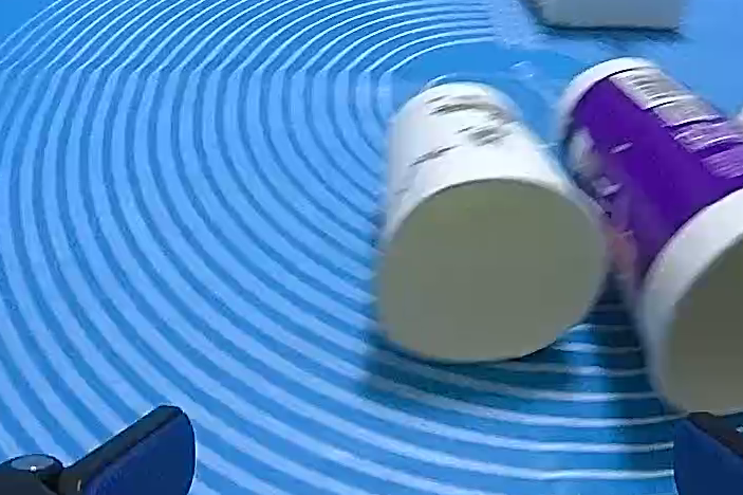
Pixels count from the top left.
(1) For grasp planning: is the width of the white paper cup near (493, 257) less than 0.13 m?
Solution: Yes
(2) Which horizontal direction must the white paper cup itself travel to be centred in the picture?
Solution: Left
